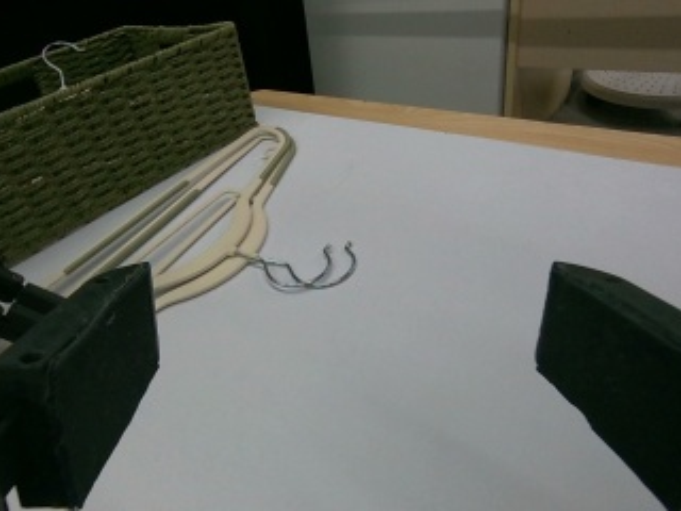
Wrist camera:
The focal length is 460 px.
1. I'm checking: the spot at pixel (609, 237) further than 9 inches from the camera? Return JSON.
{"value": true}
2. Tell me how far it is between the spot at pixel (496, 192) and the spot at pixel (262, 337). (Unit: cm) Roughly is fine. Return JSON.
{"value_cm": 22}
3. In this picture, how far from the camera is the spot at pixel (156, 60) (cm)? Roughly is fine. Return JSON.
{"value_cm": 44}
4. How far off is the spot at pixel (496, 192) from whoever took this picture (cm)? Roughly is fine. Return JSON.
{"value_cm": 37}
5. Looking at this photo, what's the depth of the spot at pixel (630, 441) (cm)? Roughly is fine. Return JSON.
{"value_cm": 8}
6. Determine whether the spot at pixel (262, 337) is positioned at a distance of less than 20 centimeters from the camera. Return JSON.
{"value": false}
